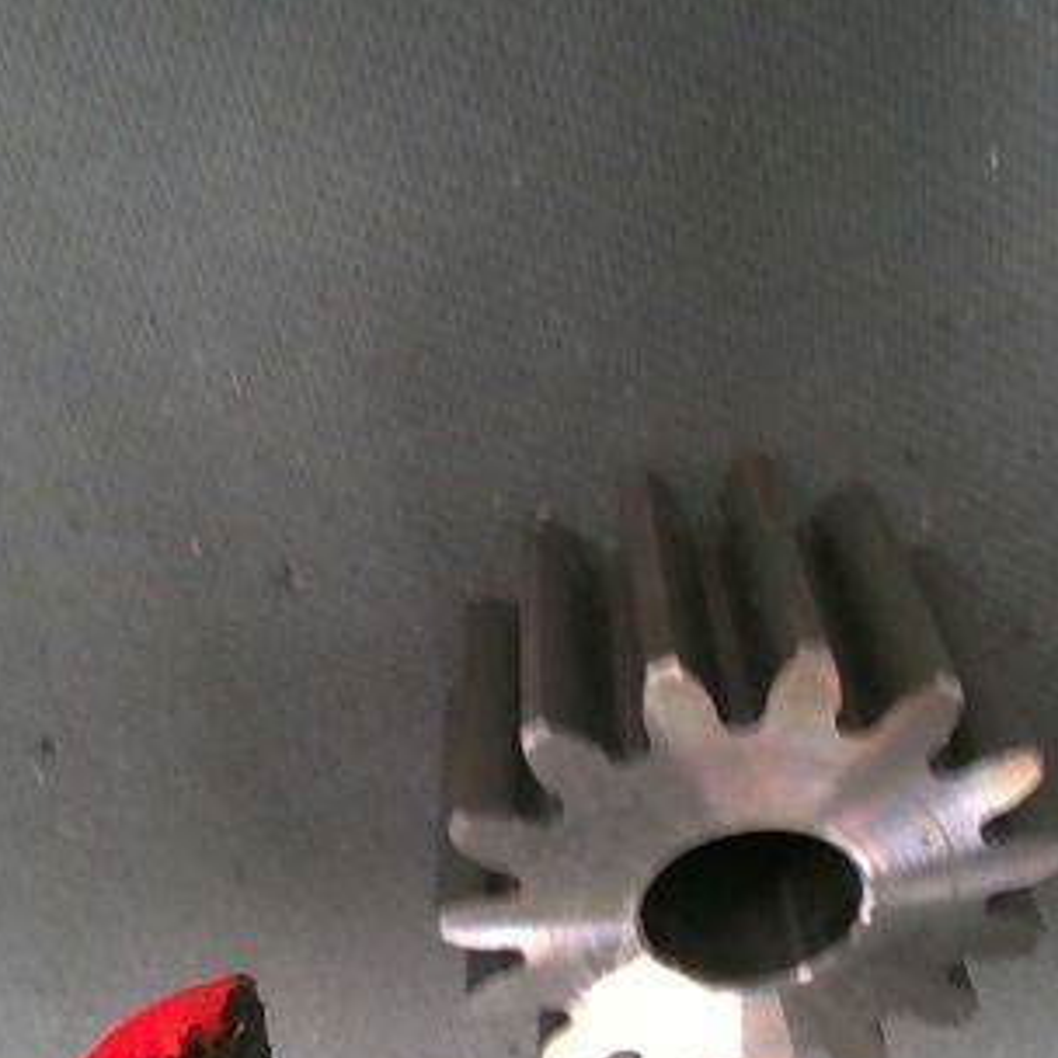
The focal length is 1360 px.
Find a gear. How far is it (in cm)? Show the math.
Location: (739, 812)
Edges: (436, 927), (953, 669)
Span in pixels = √((953 - 436)² + (927 - 669)²) = 578 px
Real span ≈ 3.7 cm
Distance = focal length × real span / span in pixels = 1360 × 3.7 / 578 = 8.7 cm
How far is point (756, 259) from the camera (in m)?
0.088
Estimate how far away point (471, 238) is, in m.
0.086
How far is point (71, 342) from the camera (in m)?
0.088
